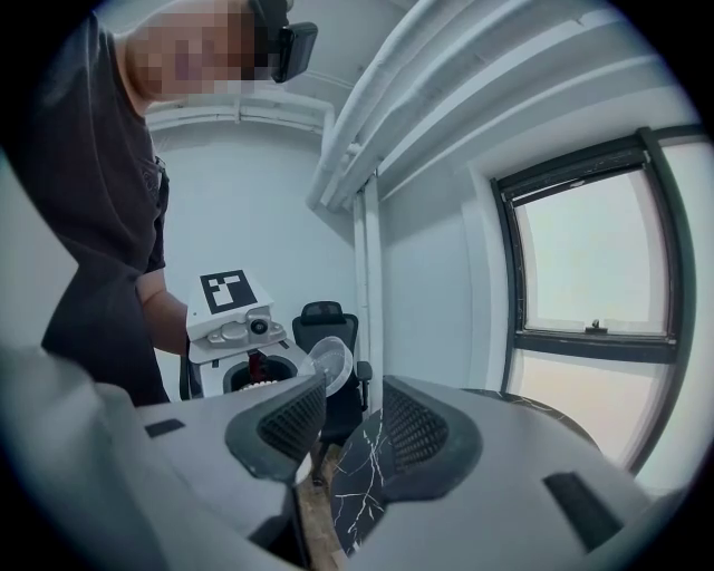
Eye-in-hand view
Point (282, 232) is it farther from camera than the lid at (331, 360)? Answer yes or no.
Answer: yes
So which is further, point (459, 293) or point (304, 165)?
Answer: point (304, 165)
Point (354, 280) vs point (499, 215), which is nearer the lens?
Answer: point (499, 215)
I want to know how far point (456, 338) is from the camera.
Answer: about 75.5 centimetres
